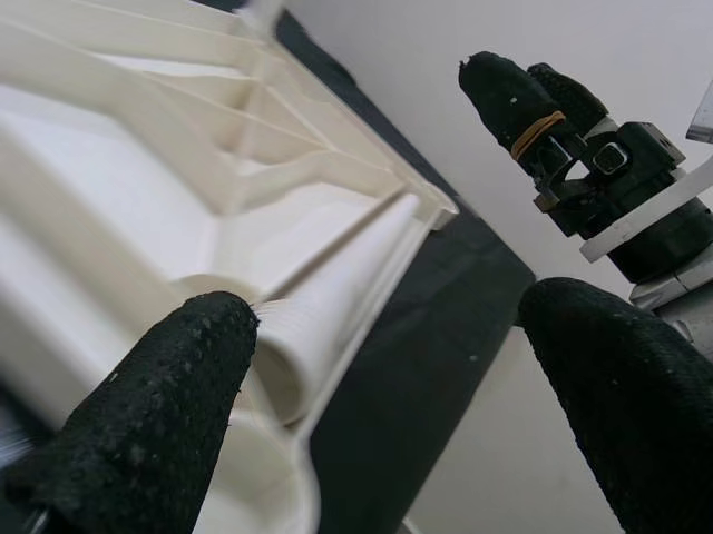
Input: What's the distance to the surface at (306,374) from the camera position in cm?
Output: approximately 19 cm
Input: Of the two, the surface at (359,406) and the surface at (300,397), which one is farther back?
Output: the surface at (359,406)
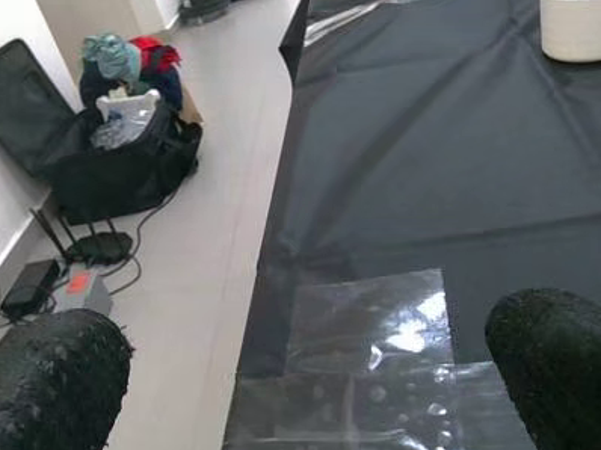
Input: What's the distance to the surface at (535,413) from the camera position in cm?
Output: approximately 9 cm
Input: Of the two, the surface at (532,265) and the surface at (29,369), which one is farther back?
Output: the surface at (532,265)
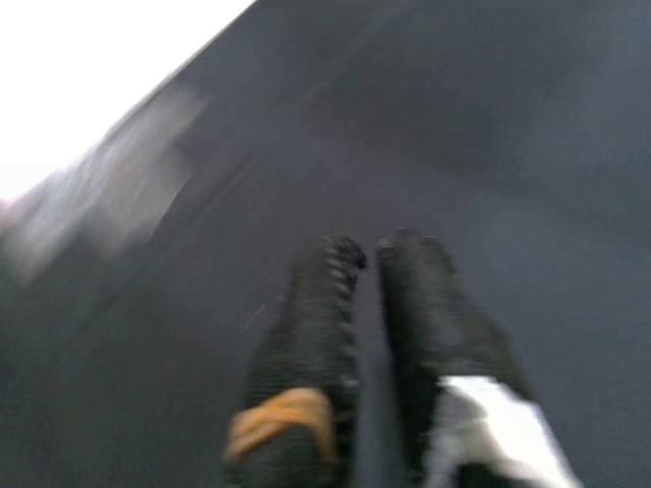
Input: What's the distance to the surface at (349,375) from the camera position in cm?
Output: approximately 6 cm
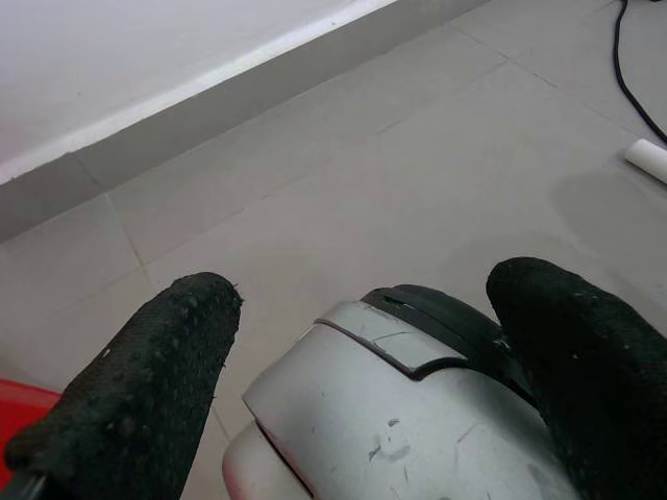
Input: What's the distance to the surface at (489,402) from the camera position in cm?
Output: approximately 10 cm
